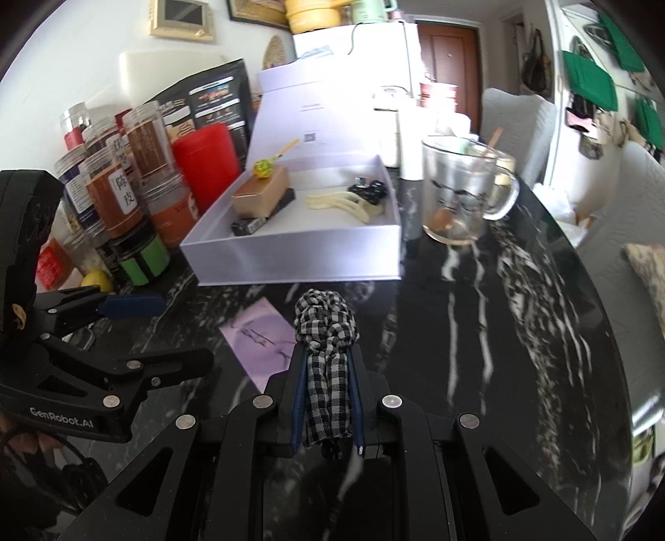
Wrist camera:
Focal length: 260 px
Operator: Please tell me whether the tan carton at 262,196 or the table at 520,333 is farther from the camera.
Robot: The tan carton.
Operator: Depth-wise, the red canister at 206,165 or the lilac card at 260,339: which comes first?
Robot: The lilac card.
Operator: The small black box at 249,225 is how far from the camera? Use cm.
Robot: 32.4 cm.
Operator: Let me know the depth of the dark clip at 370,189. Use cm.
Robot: 28.3 cm.
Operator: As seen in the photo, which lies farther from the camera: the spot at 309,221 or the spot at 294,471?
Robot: The spot at 309,221.
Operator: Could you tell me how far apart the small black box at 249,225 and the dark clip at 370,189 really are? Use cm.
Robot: 16.2 cm.
